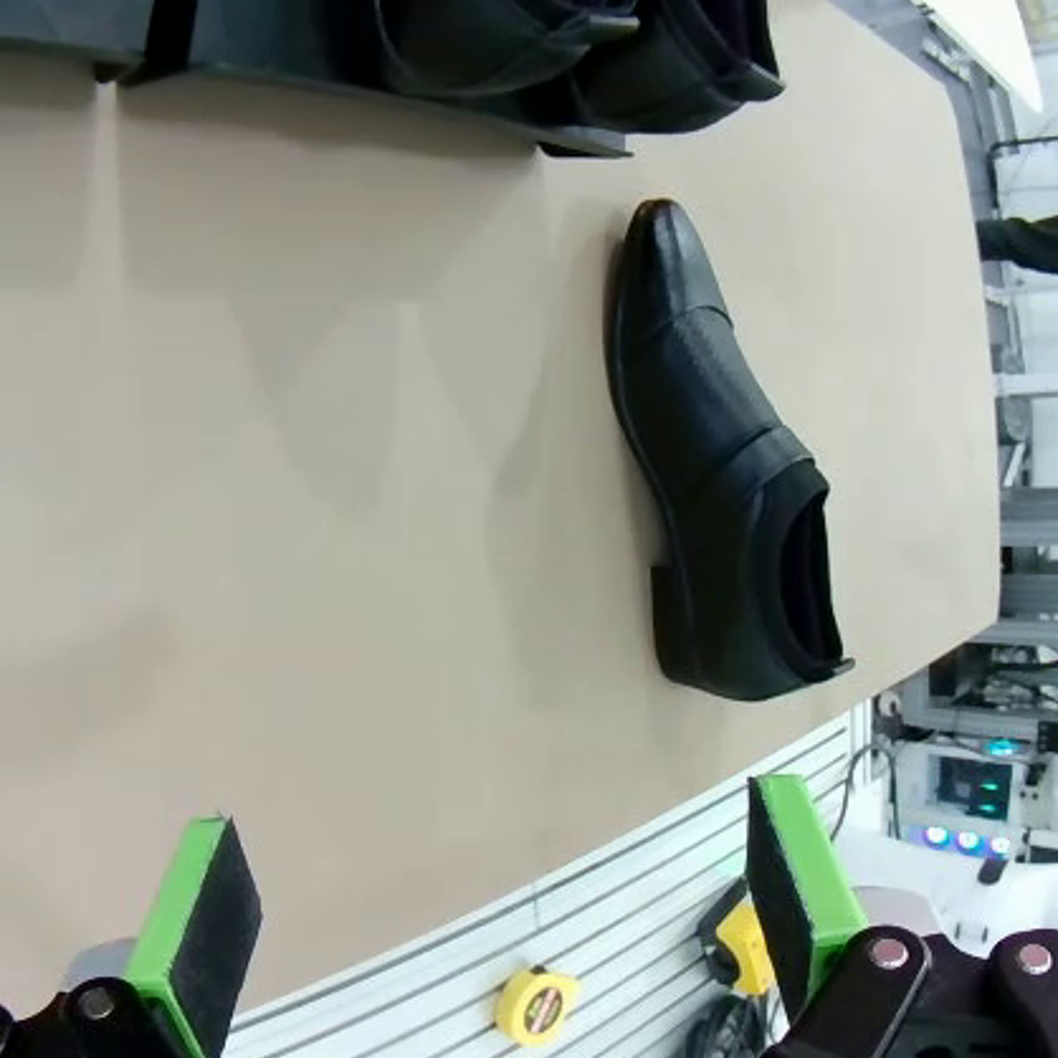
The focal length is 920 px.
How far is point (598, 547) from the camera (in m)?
0.479
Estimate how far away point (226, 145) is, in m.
0.333
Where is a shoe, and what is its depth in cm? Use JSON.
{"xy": [745, 628], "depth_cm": 44.9}
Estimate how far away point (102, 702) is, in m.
0.312
